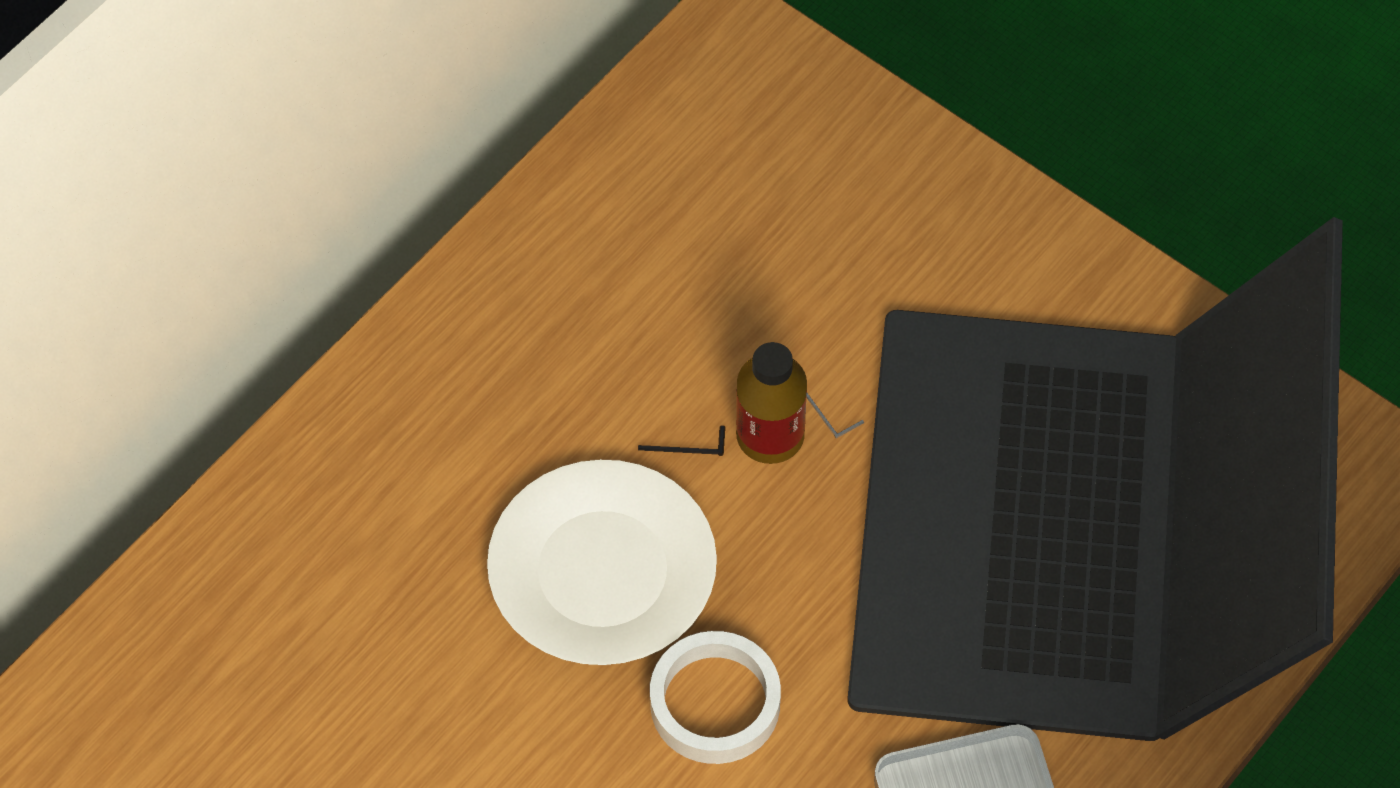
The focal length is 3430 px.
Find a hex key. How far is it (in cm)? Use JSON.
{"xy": [690, 450], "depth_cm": 264.5}
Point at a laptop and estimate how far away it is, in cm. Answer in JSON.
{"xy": [1103, 511], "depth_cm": 260.7}
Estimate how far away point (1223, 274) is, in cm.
373.8
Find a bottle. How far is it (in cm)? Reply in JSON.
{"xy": [771, 405], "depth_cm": 257.0}
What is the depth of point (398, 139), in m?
2.717
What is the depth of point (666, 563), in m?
2.597
